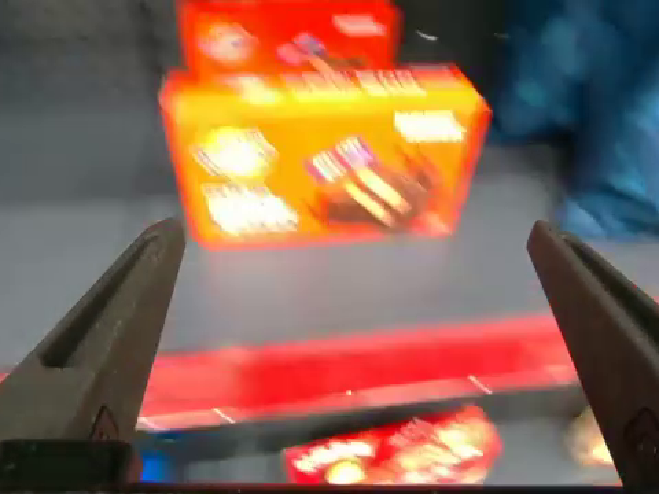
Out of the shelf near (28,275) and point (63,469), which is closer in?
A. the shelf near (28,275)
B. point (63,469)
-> B
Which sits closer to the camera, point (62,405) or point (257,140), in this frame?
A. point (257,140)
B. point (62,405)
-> B
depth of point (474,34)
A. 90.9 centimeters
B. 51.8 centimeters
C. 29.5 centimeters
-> B
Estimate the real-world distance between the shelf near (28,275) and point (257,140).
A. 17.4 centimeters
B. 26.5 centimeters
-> A
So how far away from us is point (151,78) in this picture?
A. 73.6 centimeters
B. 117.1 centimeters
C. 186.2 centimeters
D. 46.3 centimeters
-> D
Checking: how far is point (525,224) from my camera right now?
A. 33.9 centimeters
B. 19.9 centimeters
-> A
